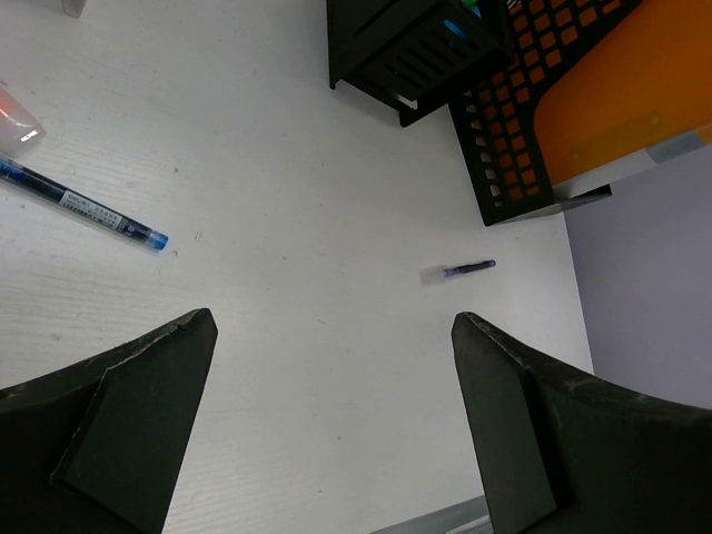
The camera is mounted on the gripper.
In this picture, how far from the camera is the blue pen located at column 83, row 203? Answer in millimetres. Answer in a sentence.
The camera sees the blue pen located at column 83, row 203 at a depth of 232mm.
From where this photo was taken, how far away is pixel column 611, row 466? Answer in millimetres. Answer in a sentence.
Measured from the camera, pixel column 611, row 466 is 60mm away.
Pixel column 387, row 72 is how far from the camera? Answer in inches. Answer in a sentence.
The estimated depth of pixel column 387, row 72 from the camera is 15.8in.
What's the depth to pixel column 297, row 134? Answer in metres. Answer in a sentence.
The camera sees pixel column 297, row 134 at a depth of 0.362m.
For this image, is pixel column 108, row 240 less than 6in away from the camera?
no
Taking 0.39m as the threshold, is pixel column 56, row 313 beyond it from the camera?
no
